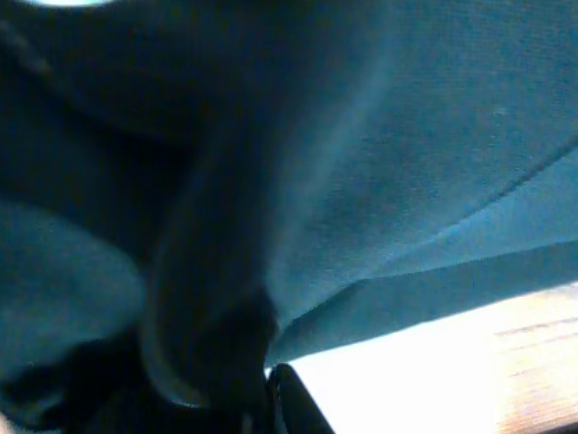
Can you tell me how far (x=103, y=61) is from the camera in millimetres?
117

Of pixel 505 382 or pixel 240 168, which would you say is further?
pixel 505 382

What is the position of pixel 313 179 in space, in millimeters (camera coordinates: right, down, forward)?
(7, -11, 139)

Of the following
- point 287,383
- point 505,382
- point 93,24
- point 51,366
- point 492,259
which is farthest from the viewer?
point 505,382

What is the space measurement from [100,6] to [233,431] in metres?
0.10

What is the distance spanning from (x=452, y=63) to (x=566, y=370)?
0.708 ft

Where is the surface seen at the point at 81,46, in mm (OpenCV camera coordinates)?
(-54, -44, 113)

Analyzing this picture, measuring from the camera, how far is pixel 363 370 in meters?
0.21

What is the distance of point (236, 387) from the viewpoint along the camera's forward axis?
0.08 m

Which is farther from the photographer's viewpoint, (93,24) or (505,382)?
(505,382)

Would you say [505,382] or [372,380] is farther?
[505,382]

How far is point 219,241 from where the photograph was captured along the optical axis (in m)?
0.14

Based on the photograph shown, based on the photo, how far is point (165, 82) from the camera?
124mm

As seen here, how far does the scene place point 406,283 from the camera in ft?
0.61

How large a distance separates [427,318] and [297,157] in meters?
0.10

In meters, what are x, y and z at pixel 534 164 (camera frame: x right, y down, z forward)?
(0.086, -0.018, 0.162)

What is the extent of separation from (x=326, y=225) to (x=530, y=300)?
0.13m

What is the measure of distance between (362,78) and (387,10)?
0.02 meters

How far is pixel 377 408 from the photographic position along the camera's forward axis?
0.24 meters

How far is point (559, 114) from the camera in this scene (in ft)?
0.51

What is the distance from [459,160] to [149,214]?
10.2 cm

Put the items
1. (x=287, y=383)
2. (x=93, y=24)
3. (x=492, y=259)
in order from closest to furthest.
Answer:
(x=287, y=383), (x=93, y=24), (x=492, y=259)

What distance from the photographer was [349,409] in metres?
0.23
